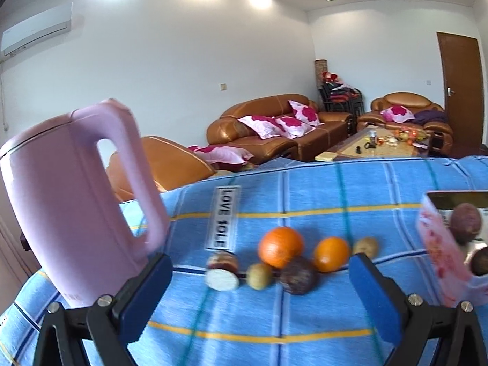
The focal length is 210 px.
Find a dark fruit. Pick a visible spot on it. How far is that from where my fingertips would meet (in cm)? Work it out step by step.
Where the fingertips would meet: at (258, 249), depth ~ 13.1 cm
Dark fruit: at (299, 280), depth ~ 17.7 cm
Ahead = object depth - fingertip depth = 17.7 - 13.1 = 4.6 cm
Right of the fingertips ~ 3.6 cm
Down from the fingertips ~ 4.2 cm
Total distance = sqrt(ahead**2 + right**2 + down**2) = sqrt(4.6**2 + 3.6**2 + 4.2**2) = 7.2 cm
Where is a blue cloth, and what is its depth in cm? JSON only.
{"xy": [266, 357], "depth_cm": 13.0}
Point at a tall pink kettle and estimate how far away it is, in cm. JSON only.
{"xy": [77, 199], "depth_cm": 14.0}
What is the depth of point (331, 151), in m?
1.505
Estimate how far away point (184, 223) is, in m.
0.275
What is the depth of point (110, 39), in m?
1.256
